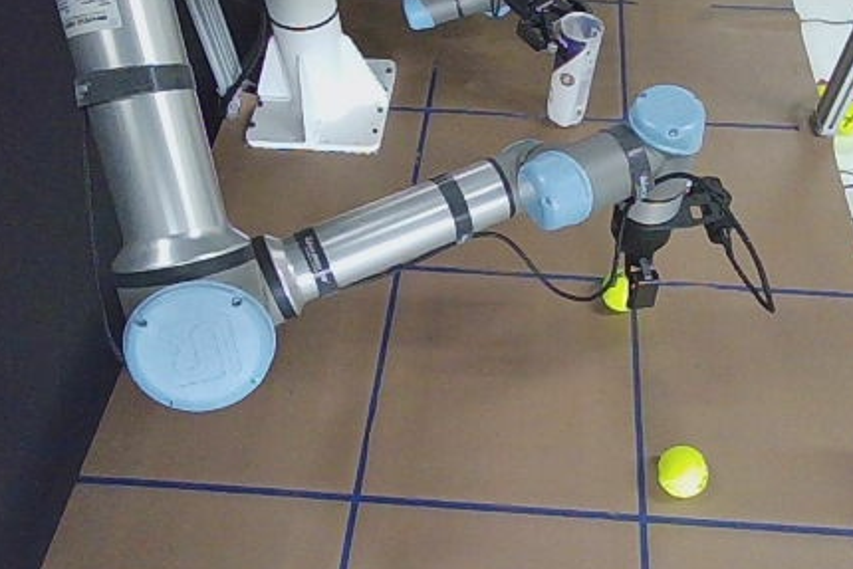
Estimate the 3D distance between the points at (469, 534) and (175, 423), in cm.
47.0
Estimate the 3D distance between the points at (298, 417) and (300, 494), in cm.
12.1
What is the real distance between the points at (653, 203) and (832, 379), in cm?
52.9
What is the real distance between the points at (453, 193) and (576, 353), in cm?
43.4
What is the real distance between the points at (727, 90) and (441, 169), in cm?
62.4
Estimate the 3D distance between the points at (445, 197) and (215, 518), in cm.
56.4
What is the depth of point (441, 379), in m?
1.126
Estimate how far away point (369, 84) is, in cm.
143.7
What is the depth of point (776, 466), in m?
1.050
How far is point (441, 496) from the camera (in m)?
1.023
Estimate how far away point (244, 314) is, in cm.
60.3
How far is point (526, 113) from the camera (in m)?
1.472
